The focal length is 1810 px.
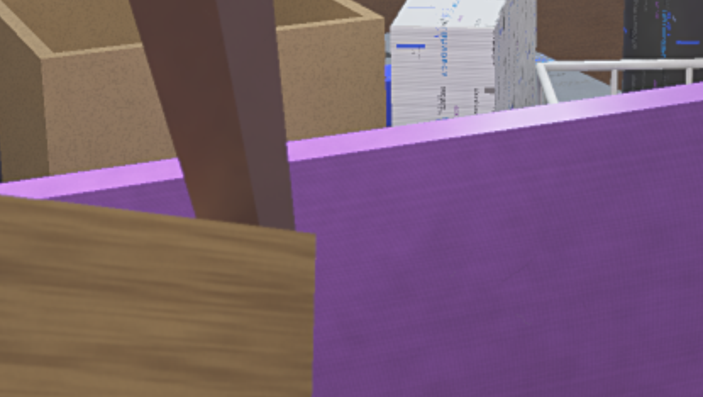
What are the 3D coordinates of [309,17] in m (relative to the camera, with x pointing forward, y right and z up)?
(1.125, -0.026, 0.112)

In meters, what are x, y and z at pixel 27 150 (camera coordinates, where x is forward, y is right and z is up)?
(1.037, -0.187, 0.028)

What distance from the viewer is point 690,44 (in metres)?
1.26

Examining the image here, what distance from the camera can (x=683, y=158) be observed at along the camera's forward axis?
65.0cm

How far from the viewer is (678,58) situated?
4.150ft

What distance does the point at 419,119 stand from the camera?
98.0 centimetres

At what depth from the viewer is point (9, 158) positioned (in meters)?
1.10

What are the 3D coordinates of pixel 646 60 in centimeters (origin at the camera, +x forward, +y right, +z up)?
(122.8, 19.9, 9.3)

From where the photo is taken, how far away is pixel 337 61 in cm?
103.0

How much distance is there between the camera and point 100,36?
1.28m

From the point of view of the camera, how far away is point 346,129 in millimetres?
1045

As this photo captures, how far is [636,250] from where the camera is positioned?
0.65m
